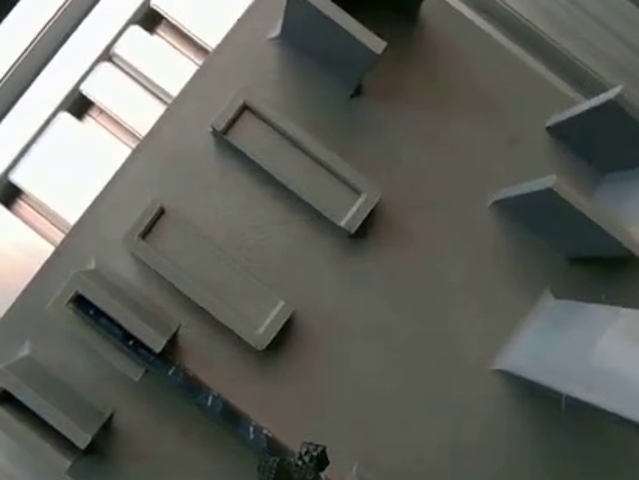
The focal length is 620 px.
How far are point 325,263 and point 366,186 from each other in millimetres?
30

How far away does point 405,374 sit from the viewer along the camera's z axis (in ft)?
0.701

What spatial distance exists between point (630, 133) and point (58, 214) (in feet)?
0.604

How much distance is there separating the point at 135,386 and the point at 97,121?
0.303 ft

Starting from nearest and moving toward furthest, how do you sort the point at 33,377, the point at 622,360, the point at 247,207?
the point at 622,360, the point at 33,377, the point at 247,207

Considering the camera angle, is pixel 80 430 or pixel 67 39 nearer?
pixel 80 430

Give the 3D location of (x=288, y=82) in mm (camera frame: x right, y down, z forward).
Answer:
(-11, -54, 211)

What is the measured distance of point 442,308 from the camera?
0.216m

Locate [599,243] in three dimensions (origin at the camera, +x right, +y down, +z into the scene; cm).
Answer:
(8.1, 0.1, 19.1)

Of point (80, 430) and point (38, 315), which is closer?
point (80, 430)

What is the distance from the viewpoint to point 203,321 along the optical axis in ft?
0.671

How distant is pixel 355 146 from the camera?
8.39 inches

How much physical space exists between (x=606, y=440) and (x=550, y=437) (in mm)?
20

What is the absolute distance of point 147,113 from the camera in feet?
0.688

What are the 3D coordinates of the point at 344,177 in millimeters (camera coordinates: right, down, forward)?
(8, -20, 200)

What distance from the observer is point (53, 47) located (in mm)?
207

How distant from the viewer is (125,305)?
0.597 ft

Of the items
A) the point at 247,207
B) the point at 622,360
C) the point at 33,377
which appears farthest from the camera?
the point at 247,207

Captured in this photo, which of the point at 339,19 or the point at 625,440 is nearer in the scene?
the point at 339,19

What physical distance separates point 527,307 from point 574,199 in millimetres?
51

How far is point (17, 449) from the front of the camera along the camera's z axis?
0.656 ft

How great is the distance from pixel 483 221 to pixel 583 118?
1.75 inches

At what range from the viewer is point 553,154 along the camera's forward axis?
22.2 centimetres
